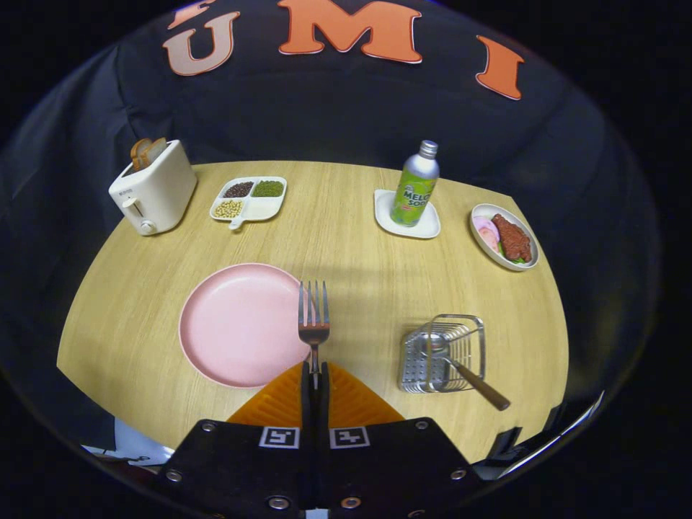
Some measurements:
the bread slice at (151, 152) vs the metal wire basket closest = The metal wire basket.
